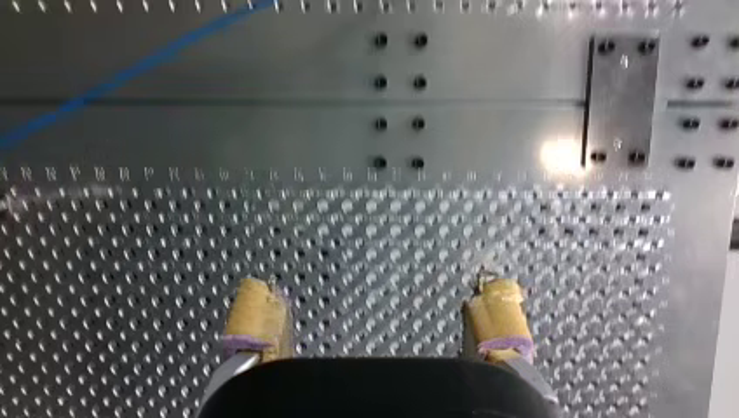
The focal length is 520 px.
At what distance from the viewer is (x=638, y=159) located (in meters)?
0.41

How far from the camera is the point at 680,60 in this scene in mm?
400

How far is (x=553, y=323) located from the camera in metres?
0.44

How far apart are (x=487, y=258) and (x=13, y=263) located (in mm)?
383

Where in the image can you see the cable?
(131, 74)

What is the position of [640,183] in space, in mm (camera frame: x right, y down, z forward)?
(212, -32, 416)

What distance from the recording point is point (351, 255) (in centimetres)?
42.8

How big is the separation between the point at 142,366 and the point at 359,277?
0.669 feet

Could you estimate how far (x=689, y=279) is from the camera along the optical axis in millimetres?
429

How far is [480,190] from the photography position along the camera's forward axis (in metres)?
0.42

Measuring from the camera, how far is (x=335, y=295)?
0.43 meters

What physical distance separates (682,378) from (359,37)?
0.39 m

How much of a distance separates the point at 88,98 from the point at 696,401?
551 millimetres

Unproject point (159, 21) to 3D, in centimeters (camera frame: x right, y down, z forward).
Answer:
(-15.7, -15.0, 39.1)

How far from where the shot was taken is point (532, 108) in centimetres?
40.6
